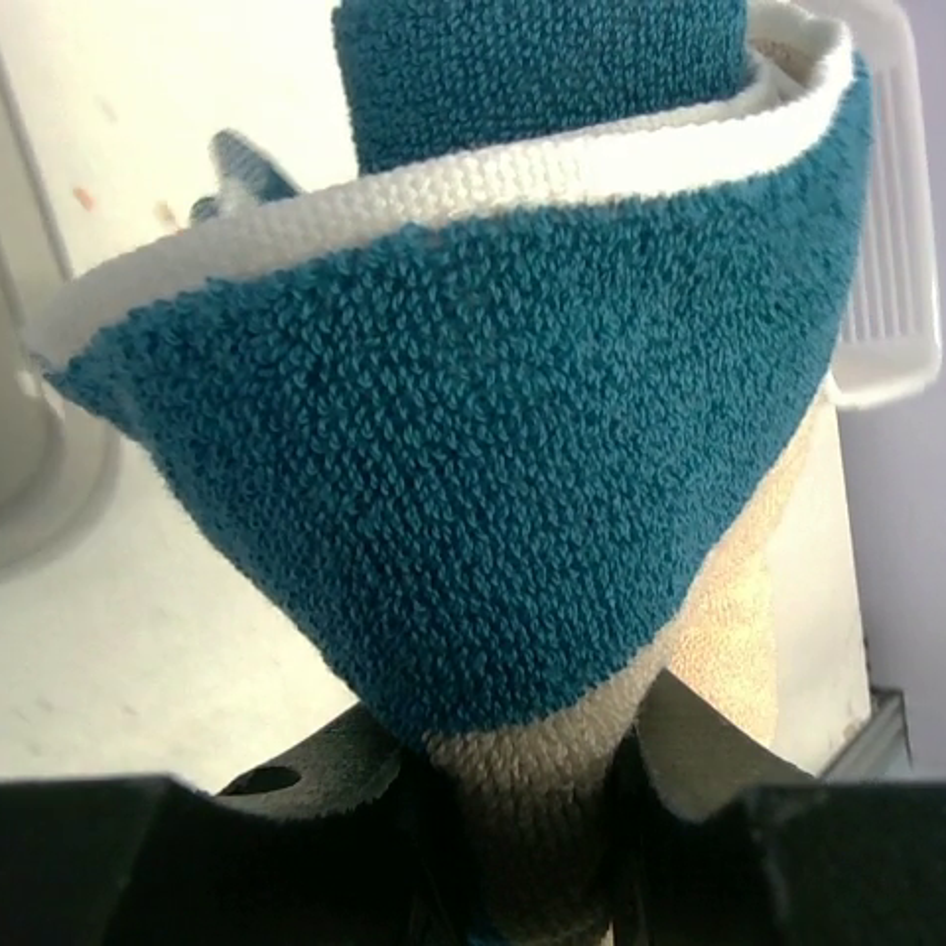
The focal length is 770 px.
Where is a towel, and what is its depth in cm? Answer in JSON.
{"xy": [470, 393], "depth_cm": 6.2}
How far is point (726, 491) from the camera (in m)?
0.083
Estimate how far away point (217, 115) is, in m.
0.351
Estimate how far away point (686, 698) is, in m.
0.094
